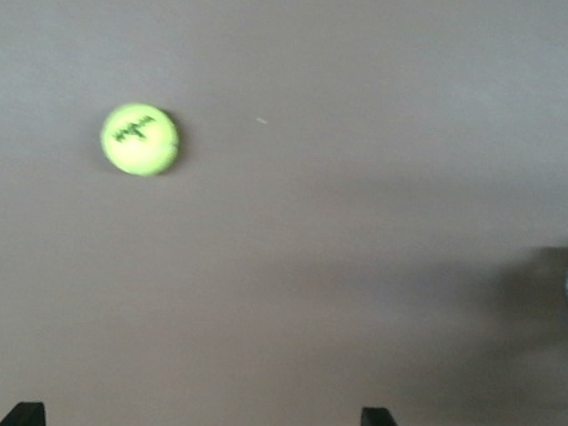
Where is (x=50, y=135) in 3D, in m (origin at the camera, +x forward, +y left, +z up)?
(0.542, 0.244, 0.081)

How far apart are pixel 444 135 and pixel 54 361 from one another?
0.495 m

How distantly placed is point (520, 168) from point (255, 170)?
0.918 ft

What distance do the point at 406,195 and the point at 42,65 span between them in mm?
401

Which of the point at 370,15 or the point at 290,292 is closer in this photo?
the point at 370,15

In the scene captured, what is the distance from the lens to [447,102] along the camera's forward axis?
570 millimetres

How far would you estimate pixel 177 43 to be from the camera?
0.538 m

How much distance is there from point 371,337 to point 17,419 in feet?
1.678

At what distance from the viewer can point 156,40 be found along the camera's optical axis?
535mm

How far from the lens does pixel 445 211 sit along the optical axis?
58.9 centimetres

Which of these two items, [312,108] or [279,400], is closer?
[312,108]

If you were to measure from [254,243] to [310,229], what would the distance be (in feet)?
0.205

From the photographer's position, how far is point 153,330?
1.917 feet

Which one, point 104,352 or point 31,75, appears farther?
point 104,352

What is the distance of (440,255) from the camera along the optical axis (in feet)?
1.957

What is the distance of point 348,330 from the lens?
1.974 ft

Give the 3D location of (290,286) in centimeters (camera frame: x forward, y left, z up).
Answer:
(58.8, -0.6, -8.1)

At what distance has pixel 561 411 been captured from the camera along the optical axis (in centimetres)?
63.9

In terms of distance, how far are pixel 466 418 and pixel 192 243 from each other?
0.379 metres

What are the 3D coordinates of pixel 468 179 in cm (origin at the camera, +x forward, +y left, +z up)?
(58.5, -19.3, 3.4)

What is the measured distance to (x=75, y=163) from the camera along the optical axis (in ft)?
1.799
